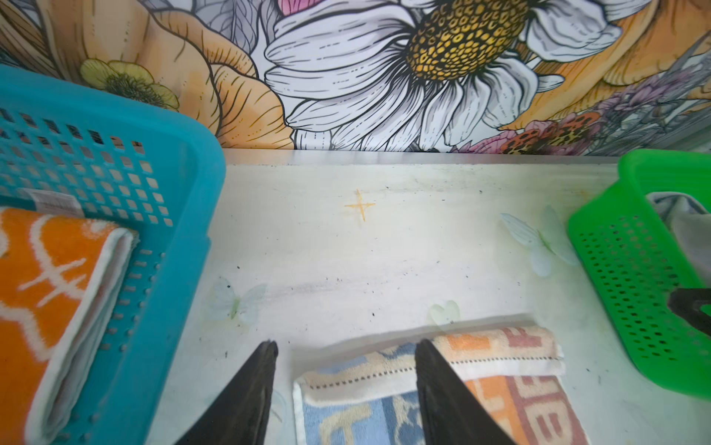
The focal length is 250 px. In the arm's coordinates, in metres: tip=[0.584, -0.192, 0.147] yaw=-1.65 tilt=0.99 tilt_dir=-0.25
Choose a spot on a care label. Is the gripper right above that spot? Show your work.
Care label: at (53, 203)
Going straight down, the gripper lands at: (305, 360)
Gap right in the picture ≈ -0.188 m
Gap up in the picture ≈ 0.091 m
Picture right, in the arm's axes = (cos(yaw), sin(yaw)) = (cos(-1.65), sin(-1.65)) = (-0.079, -0.997)
Picture up, in the arm's axes = (-sin(yaw), cos(yaw)) = (0.997, -0.079)
Move = gap right * picture right + gap up * picture up = -0.188 * (-0.079, -0.997) + 0.091 * (0.997, -0.079) = (0.106, 0.180) m
New position = tip + move = (0.584, -0.192) + (0.106, 0.180) = (0.690, -0.012) m
Distance to move = sqrt(0.106^2 + 0.180^2) = 0.209 m
Lined up (within 0.02 m)? 0.209 >= 0.02, so no
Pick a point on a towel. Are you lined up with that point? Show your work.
Towel: at (63, 257)
Going straight down, the gripper lands at: (305, 360)
Gap right in the picture ≈ -0.168 m
Gap up in the picture ≈ 0.057 m
Picture right, in the arm's axes = (cos(yaw), sin(yaw)) = (cos(-1.65), sin(-1.65)) = (-0.079, -0.997)
Picture up, in the arm's axes = (-sin(yaw), cos(yaw)) = (0.997, -0.079)
Move = gap right * picture right + gap up * picture up = -0.168 * (-0.079, -0.997) + 0.057 * (0.997, -0.079) = (0.070, 0.163) m
New position = tip + move = (0.584, -0.192) + (0.070, 0.163) = (0.654, -0.029) m
Distance to move = sqrt(0.070^2 + 0.163^2) = 0.177 m
Lined up (within 0.02 m)? 0.177 >= 0.02, so no
